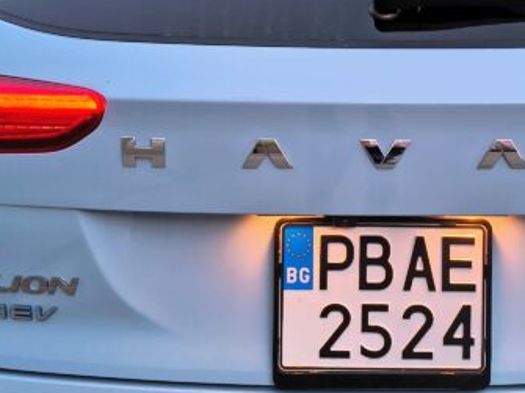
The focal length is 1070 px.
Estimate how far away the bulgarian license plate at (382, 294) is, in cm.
146.0
